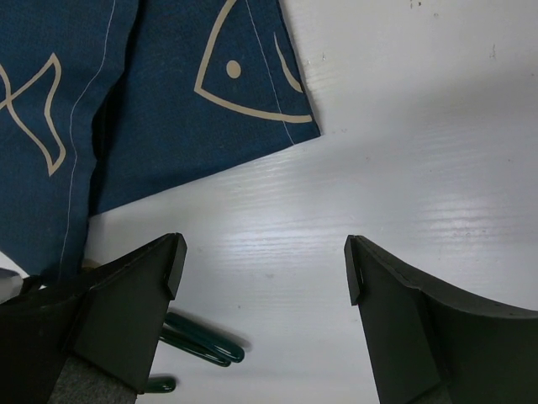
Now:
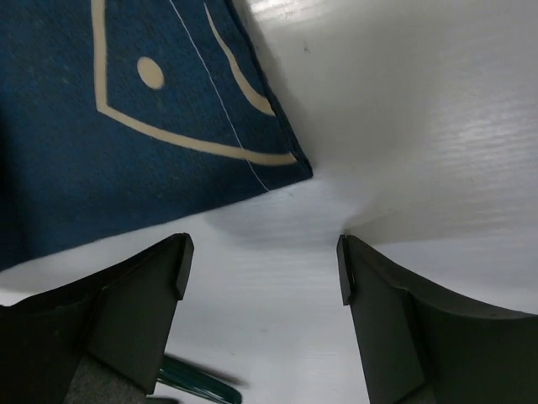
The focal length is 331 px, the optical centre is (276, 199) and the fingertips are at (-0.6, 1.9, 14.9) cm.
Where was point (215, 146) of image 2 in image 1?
[264, 113]
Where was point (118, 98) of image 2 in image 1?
[209, 83]
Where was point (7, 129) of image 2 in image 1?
[129, 101]
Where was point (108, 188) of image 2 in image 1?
[185, 143]
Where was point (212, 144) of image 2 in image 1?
[262, 112]
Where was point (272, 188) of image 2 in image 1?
[295, 141]
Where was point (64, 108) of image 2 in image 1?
[172, 89]
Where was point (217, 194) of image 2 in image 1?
[260, 145]
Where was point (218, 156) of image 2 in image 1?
[265, 119]
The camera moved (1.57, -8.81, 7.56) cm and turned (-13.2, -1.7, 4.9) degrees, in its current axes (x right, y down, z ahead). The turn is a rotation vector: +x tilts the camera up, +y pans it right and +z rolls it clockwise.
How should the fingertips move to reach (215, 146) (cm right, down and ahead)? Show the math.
Match in image 1: (264, 113)
Lens distortion: small
With the camera's turn undone = (264, 113) rotated by (13.2, 1.7, -4.9) degrees = (262, 26)
Shift in y = 26 - 146 = -120 px
Pixels from centre = 26 - 199 = -173 px
Depth = (focal length * move down - pixels from centre * move ahead) / shift = (331 * (-8.81) - (-173) * 7.56) / (-120) = (-2916.11 - (-1307.88)) / (-120) = -1608.23 / (-120) = 13.4 cm
Right of the camera = (x - centre x) * depth / focal length = (215 - 276) * 13.4 / 331 = -2.5 cm
Down from the camera = (y - centre y) * depth / focal length = (146 - 199) * 13.4 / 331 = -2.1 cm
From the fingertips = (right, down, depth) - fingertips = (-2.5, -2.1, 13.4) - (-0.6, 1.9, 14.9) = (-1.9, -4.0, -1.5) cm
Between the fingers? no
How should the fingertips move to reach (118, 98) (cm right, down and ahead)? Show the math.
Match in image 1: (209, 83)
Lens distortion: small
With the camera's turn undone = (209, 83) rotated by (13.2, 1.7, -4.9) degrees = (198, -4)
Shift in y = -4 - 98 = -102 px
Pixels from centre = -4 - 199 = -203 px
Depth = (focal length * move down - pixels from centre * move ahead) / shift = (331 * (-8.81) - (-203) * 7.56) / (-102) = (-2916.11 - (-1534.68)) / (-102) = -1381.43 / (-102) = 13.5 cm
Right of the camera = (x - centre x) * depth / focal length = (118 - 276) * 13.5 / 331 = -6.4 cm
Down from the camera = (y - centre y) * depth / focal length = (98 - 199) * 13.5 / 331 = -4.1 cm
From the fingertips = (right, down, depth) - fingertips = (-6.4, -4.1, 13.5) - (-0.6, 1.9, 14.9) = (-5.8, -6.0, -1.4) cm
Between the fingers? no
